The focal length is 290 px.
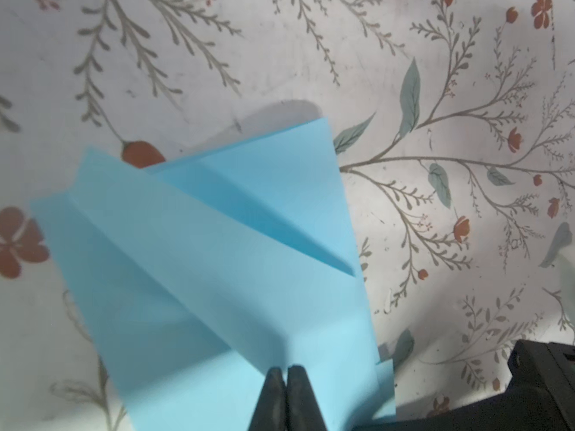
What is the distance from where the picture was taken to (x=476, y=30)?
131mm

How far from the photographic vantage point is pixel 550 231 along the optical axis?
0.572 ft

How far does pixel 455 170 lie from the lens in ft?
0.451

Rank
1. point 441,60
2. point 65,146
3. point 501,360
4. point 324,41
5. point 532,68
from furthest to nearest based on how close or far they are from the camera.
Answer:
point 501,360, point 532,68, point 441,60, point 324,41, point 65,146

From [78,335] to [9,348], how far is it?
1.7 centimetres

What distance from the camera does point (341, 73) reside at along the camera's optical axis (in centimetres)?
10.8

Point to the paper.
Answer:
(213, 253)

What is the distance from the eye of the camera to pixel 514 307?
6.74 inches

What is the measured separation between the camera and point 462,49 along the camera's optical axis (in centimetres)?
12.9

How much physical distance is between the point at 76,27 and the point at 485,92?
0.532ft

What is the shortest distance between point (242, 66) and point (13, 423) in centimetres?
12.2

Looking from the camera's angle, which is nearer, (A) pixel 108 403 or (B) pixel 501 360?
(A) pixel 108 403

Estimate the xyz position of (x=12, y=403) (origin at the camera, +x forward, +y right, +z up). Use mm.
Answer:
(83, -79, -51)

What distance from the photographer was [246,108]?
9.7 centimetres

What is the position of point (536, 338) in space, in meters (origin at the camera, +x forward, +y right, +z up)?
(0.185, 0.161, -0.075)

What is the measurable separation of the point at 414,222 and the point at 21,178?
140 millimetres

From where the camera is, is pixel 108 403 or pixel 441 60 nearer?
pixel 108 403

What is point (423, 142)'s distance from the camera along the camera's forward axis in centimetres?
12.8
